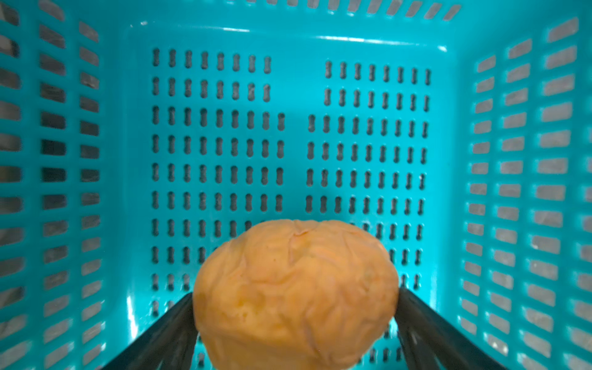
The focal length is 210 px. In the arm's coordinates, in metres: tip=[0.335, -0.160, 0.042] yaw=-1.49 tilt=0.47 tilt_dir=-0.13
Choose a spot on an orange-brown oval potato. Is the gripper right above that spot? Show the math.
Orange-brown oval potato: pixel (297, 290)
Where the gripper would land: (294, 303)
Gap right in the image: about -0.001 m
Gap up in the image: about 0.014 m
Image right, in the arm's axes = (cos(yaw), sin(yaw)) = (cos(-1.49), sin(-1.49)) = (0.081, -0.997)
Image up, in the arm's axes = (-sin(yaw), cos(yaw)) = (0.997, 0.081)
Move = gap right * image right + gap up * image up = -0.001 * (0.081, -0.997) + 0.014 * (0.997, 0.081) = (0.014, 0.002) m
Target = tip + move = (0.335, -0.160) + (0.014, 0.002) = (0.349, -0.158) m
Distance to move = sqrt(0.014^2 + 0.002^2) = 0.014 m
Lined up (within 0.02 m)? 0.014 < 0.02, so yes
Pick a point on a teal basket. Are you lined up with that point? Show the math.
Teal basket: pixel (192, 120)
Where the gripper would land: (294, 303)
Gap right in the image: about -0.054 m
Gap up in the image: about 0.086 m
Image right, in the arm's axes = (cos(yaw), sin(yaw)) = (cos(-1.49), sin(-1.49)) = (0.081, -0.997)
Image up, in the arm's axes = (-sin(yaw), cos(yaw)) = (0.997, 0.081)
Move = gap right * image right + gap up * image up = -0.054 * (0.081, -0.997) + 0.086 * (0.997, 0.081) = (0.081, 0.061) m
Target = tip + move = (0.335, -0.160) + (0.081, 0.061) = (0.416, -0.099) m
Distance to move = sqrt(0.081^2 + 0.061^2) = 0.101 m
Lined up (within 0.02 m)? 0.101 >= 0.02, so no
